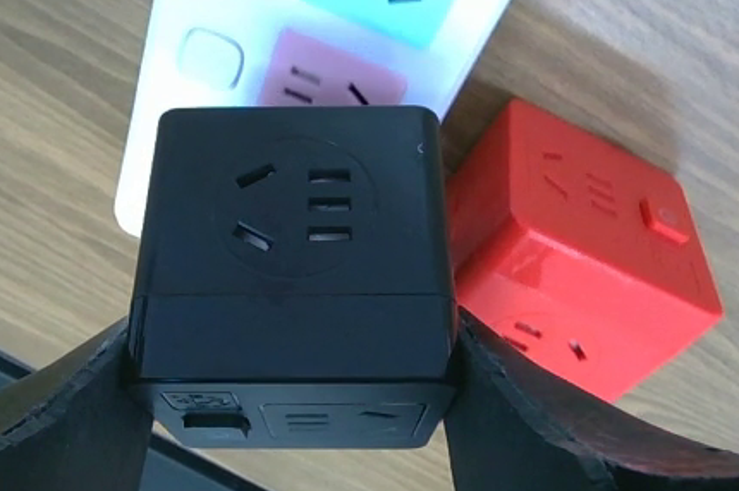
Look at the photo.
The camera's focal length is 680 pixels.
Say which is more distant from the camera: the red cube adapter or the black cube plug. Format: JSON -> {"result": "red cube adapter"}
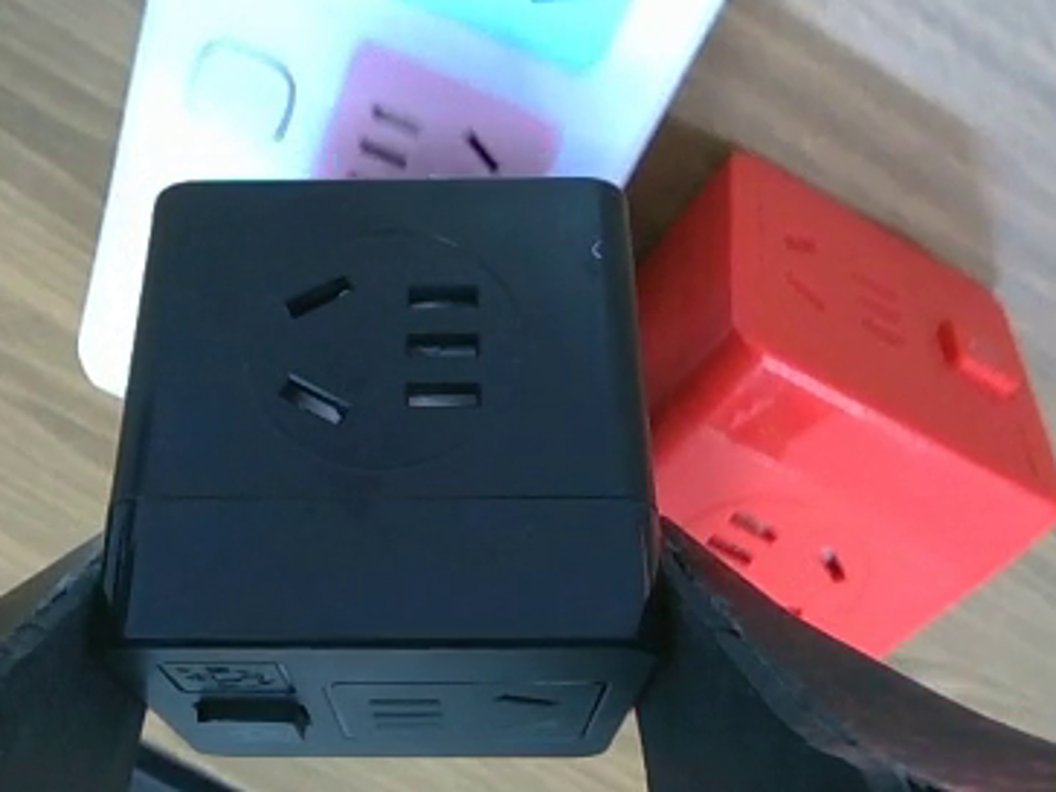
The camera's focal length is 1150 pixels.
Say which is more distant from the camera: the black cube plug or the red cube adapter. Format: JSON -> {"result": "red cube adapter"}
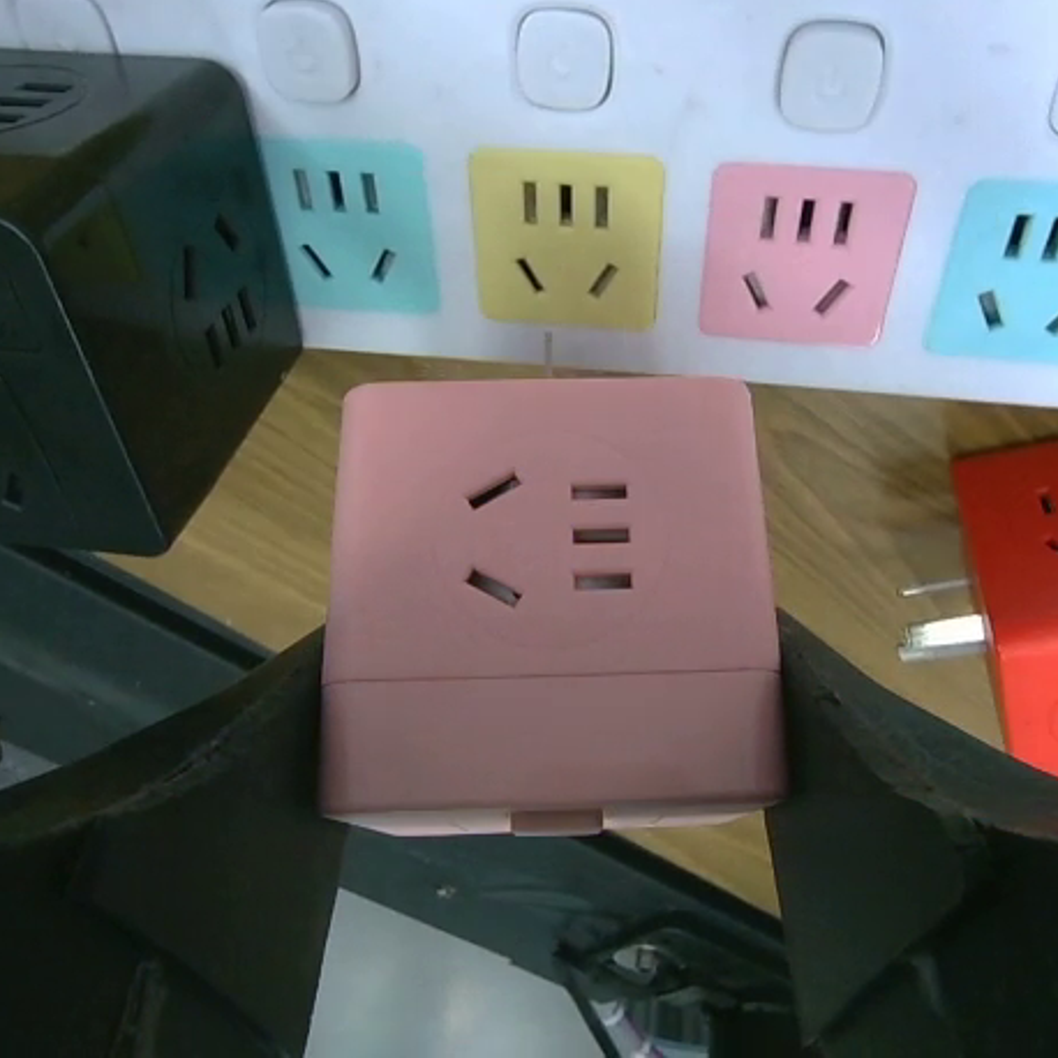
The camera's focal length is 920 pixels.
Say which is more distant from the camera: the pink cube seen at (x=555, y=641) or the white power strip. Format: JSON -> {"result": "white power strip"}
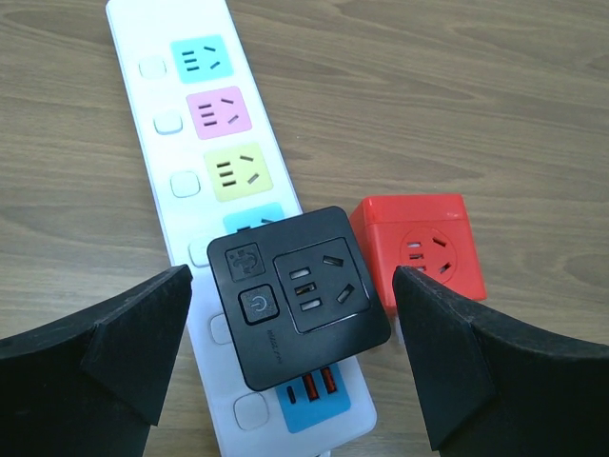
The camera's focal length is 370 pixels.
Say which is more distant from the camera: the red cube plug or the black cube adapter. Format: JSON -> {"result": "red cube plug"}
